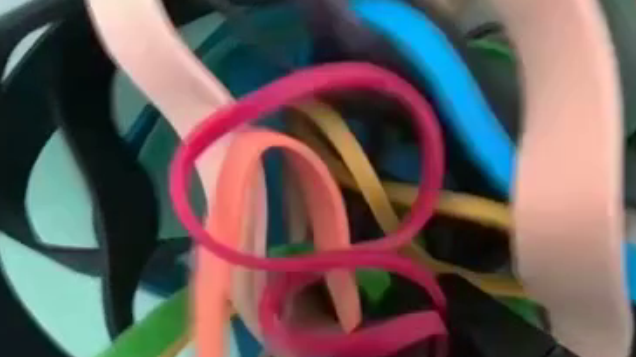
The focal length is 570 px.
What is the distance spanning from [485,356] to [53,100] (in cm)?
9.1

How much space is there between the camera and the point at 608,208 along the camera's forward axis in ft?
0.24

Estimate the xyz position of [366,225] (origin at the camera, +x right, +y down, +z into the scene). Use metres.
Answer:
(0.008, 0.008, 0.094)

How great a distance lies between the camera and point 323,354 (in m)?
0.08

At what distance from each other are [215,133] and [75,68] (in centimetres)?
4.4

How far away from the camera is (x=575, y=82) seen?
77 millimetres

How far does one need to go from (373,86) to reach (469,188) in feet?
0.08

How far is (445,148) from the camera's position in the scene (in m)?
0.09

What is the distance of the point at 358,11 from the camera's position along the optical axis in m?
0.09

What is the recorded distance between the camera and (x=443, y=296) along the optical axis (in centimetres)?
9.0

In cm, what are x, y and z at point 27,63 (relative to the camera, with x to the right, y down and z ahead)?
(-5.2, -2.1, 10.9)

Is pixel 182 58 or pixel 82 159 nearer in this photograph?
pixel 182 58

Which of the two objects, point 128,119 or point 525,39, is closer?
point 525,39

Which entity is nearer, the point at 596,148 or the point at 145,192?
the point at 596,148

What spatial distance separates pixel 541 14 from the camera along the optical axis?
80 mm

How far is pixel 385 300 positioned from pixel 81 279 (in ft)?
0.28

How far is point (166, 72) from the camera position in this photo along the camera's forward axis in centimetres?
8.9
